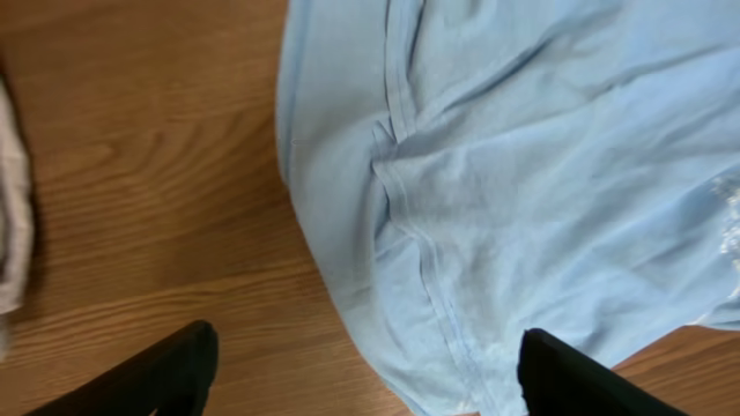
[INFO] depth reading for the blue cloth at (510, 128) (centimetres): 29.0
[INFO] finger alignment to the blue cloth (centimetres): right 10.8, up 0.0
